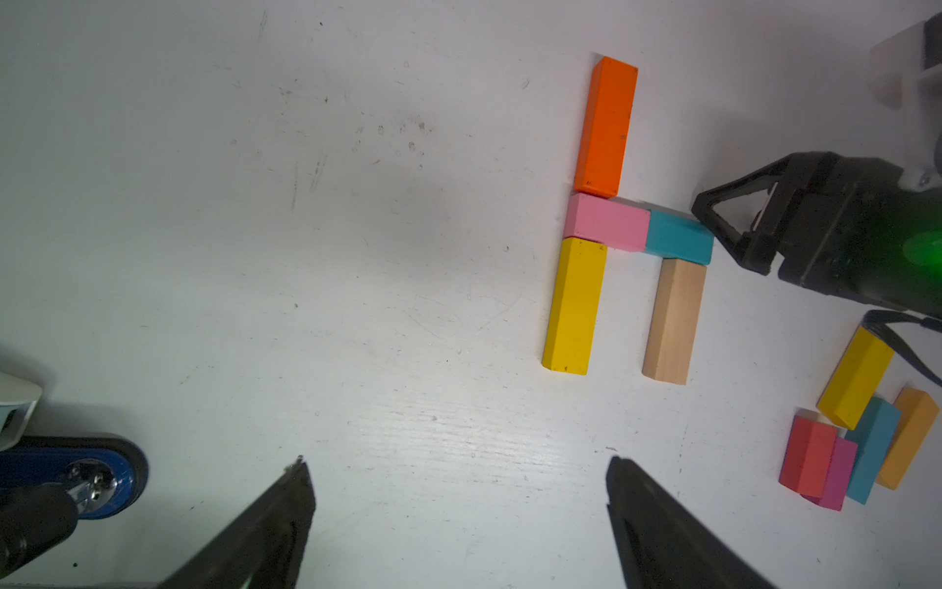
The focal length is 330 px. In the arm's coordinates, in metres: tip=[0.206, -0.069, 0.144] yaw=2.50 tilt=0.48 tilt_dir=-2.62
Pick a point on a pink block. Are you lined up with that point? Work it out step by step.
Pink block: pixel (613, 224)
Spot straight below the gripper: (427, 363)
Offset right in the image ~ 0.130 m
Offset up in the image ~ 0.090 m
Image right, in the arm's axes = (cos(yaw), sin(yaw)) = (cos(2.50), sin(2.50)) = (-0.801, 0.598)
Image up, in the arm's axes = (-sin(yaw), cos(yaw)) = (-0.598, -0.801)
Move = offset right * image right + offset up * image up = 0.130 * (-0.801, 0.598) + 0.090 * (-0.598, -0.801) = (-0.158, 0.006) m
Goal = tip + move = (0.206, -0.069) + (-0.158, 0.006) = (0.048, -0.063) m
Distance to move = sqrt((-0.158)**2 + 0.006**2) = 0.158 m
Lined up (within 0.02 m)? 0.158 >= 0.02, so no
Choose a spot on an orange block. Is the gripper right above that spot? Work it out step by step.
Orange block: pixel (600, 162)
Spot straight below the gripper: (427, 363)
Offset right in the image ~ 0.120 m
Offset up in the image ~ 0.130 m
Image right, in the arm's axes = (cos(yaw), sin(yaw)) = (cos(2.50), sin(2.50)) = (-0.801, 0.598)
Image up, in the arm's axes = (-sin(yaw), cos(yaw)) = (-0.598, -0.801)
Move = offset right * image right + offset up * image up = 0.120 * (-0.801, 0.598) + 0.130 * (-0.598, -0.801) = (-0.174, -0.032) m
Goal = tip + move = (0.206, -0.069) + (-0.174, -0.032) = (0.032, -0.101) m
Distance to move = sqrt((-0.174)**2 + (-0.032)**2) = 0.177 m
Lined up (within 0.02 m)? 0.177 >= 0.02, so no
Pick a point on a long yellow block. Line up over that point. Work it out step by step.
Long yellow block: pixel (851, 387)
Spot straight below the gripper: (427, 363)
Offset right in the image ~ 0.368 m
Offset up in the image ~ -0.037 m
Image right, in the arm's axes = (cos(yaw), sin(yaw)) = (cos(2.50), sin(2.50)) = (-0.801, 0.598)
Image up, in the arm's axes = (-sin(yaw), cos(yaw)) = (-0.598, -0.801)
Move = offset right * image right + offset up * image up = 0.368 * (-0.801, 0.598) + (-0.037) * (-0.598, -0.801) = (-0.273, 0.250) m
Goal = tip + move = (0.206, -0.069) + (-0.273, 0.250) = (-0.067, 0.181) m
Distance to move = sqrt((-0.273)**2 + 0.250**2) = 0.370 m
Already lined up (within 0.02 m)? 0.370 >= 0.02, so no
